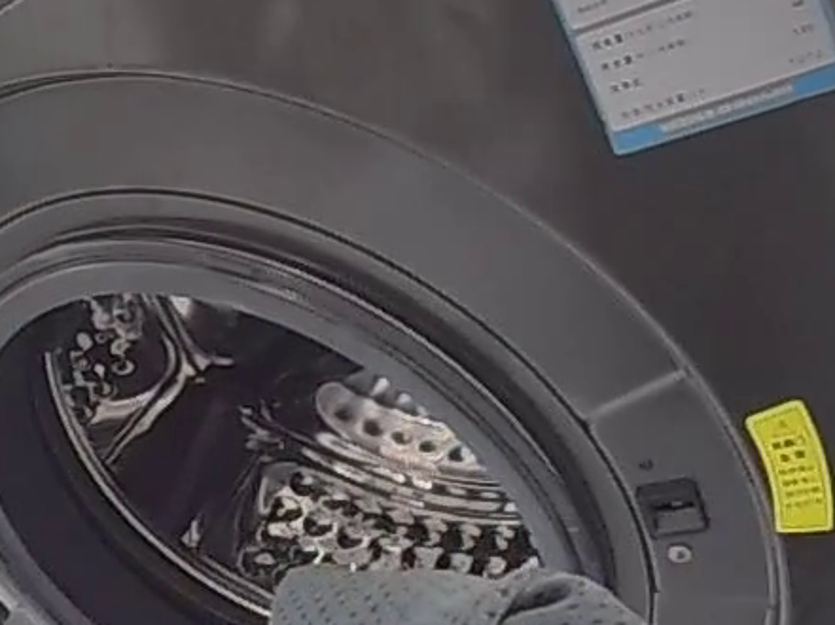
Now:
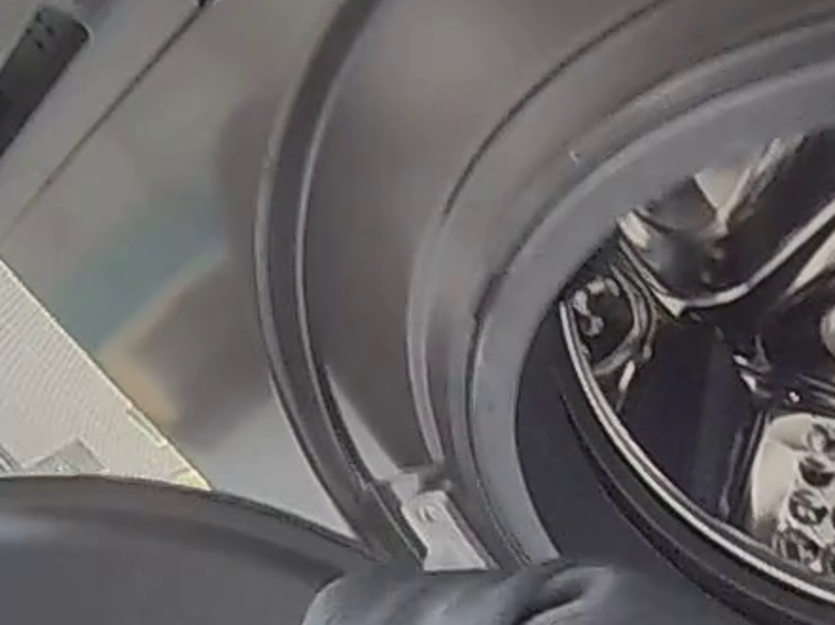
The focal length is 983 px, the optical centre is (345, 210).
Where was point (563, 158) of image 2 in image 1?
[3, 273]
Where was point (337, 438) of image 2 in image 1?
out of view
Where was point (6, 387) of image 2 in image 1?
out of view
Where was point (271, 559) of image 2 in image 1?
out of view
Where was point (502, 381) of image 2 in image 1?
out of view
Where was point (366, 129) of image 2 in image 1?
out of view
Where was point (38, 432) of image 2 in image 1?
out of view
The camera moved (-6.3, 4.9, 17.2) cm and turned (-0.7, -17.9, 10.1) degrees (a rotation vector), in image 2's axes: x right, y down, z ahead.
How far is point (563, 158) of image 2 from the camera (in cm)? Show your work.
Match in image 1: (3, 273)
Lens distortion: too large to triangulate
Depth ≈ 24.4 cm
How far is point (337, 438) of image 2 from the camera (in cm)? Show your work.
Match in image 1: out of view, so can't triangulate
Depth ≈ 37.0 cm
